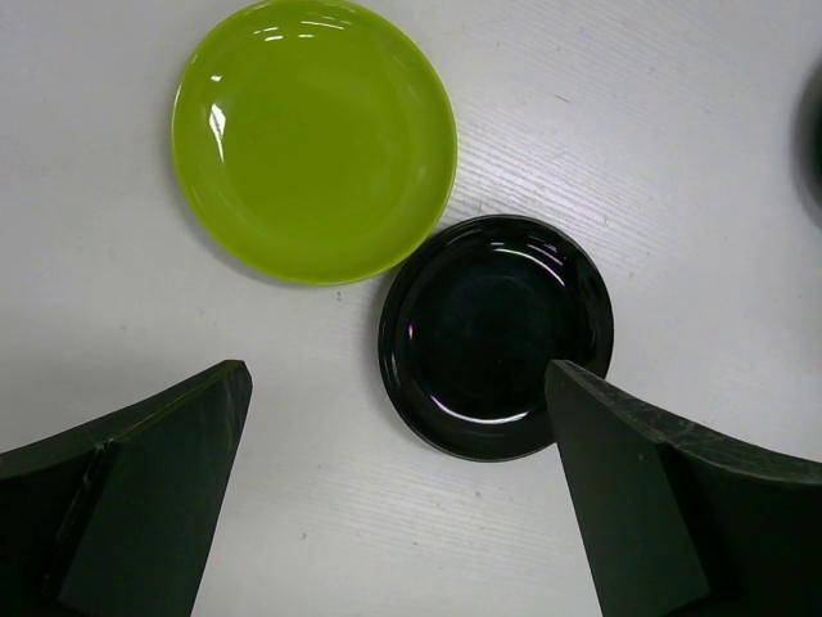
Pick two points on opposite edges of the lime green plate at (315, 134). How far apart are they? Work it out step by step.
Physical span ≈ 14.9 cm
Edge pixels: (172, 142), (455, 142)
Span in pixels = 455 - 172 = 283 px
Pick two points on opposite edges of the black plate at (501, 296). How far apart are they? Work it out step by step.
Physical span ≈ 14.7 cm
Edge pixels: (416, 432), (568, 238)
Span in pixels = √((568 - 416)² + (432 - 238)²) = 246 px
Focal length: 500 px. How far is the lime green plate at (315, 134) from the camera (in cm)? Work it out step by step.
Distance from the camera = focal length · physical span / span in pixels = 500 · 14.9 / 283 = 26.3 cm
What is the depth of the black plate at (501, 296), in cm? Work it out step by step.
Distance from the camera = focal length · physical span / span in pixels = 500 · 14.7 / 246 = 29.9 cm
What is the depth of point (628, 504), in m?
0.10
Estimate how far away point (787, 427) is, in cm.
37.6
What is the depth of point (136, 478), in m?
0.09
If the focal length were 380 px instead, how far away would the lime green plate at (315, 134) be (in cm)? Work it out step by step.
Distance from the camera = focal length · physical span / span in pixels = 380 · 14.9 / 283 = 20.0 cm
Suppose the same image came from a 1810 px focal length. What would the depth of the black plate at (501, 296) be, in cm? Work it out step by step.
Distance from the camera = focal length · physical span / span in pixels = 1810 · 14.7 / 246 = 108.2 cm
